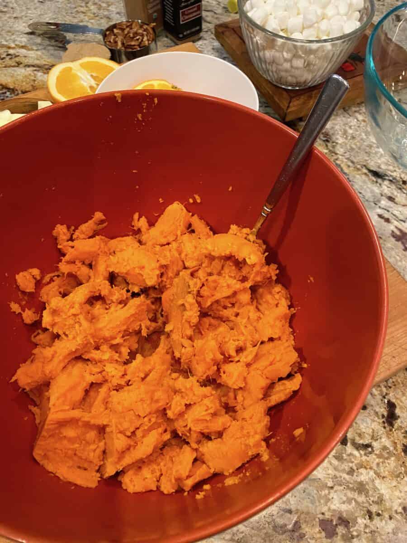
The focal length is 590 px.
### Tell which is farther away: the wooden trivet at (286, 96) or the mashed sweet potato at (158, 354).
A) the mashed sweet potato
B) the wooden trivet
B

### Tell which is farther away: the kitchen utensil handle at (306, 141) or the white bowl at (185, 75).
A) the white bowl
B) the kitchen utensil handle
A

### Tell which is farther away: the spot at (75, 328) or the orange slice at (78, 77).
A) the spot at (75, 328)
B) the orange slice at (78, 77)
B

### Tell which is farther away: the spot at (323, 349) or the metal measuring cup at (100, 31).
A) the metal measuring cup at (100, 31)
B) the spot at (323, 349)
A

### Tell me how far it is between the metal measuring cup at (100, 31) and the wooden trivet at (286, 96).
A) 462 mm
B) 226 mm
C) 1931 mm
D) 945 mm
B

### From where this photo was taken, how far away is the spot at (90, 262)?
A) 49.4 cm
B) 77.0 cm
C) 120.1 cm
A

